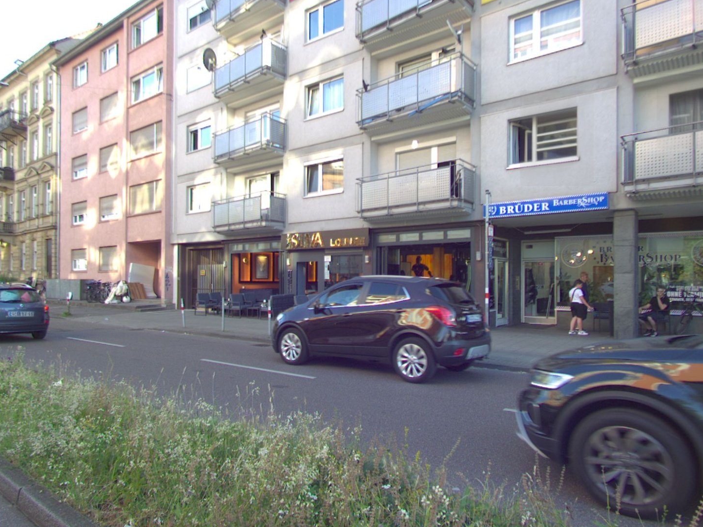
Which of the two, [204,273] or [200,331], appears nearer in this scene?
[200,331]

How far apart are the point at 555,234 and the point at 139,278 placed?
20.4 meters

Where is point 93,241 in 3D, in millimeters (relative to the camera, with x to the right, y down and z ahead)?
(-15497, -1275, 28139)

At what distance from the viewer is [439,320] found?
23.8 feet

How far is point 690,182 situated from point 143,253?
2394cm

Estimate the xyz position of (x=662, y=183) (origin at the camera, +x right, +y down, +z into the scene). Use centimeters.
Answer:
(669, -167, 1118)

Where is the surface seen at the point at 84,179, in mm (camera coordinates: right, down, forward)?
(-16561, -5089, 28976)

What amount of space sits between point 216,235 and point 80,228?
13715 millimetres

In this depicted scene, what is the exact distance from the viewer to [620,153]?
12.3 meters

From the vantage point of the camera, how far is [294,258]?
61.1 ft

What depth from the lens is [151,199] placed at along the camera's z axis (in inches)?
948

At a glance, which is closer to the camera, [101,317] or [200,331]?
[200,331]

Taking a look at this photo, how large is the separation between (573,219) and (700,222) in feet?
9.83

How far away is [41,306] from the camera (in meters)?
11.3

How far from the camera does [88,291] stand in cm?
2503

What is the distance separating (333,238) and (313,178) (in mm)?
2584

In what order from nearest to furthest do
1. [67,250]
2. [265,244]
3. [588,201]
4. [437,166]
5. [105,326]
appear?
[588,201], [437,166], [105,326], [265,244], [67,250]

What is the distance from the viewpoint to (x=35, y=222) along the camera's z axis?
32645 mm

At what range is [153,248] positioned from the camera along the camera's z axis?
26481mm

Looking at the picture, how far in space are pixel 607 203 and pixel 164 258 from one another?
61.0 feet

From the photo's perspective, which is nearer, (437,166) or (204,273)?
(437,166)

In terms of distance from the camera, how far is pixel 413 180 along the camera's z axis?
14.4 m

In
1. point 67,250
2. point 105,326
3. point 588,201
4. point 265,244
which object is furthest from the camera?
point 67,250
